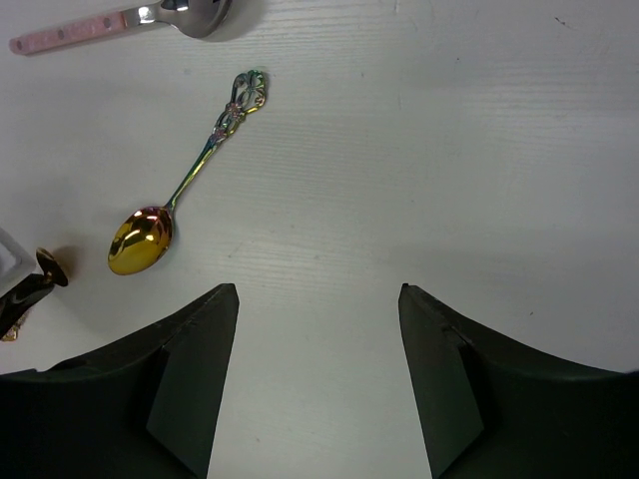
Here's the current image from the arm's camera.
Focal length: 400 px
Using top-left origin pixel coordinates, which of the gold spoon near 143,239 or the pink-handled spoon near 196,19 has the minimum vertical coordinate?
the pink-handled spoon
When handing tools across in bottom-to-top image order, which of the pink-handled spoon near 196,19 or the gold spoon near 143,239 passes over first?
the gold spoon
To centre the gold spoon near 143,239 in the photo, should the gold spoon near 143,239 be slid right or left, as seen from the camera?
right
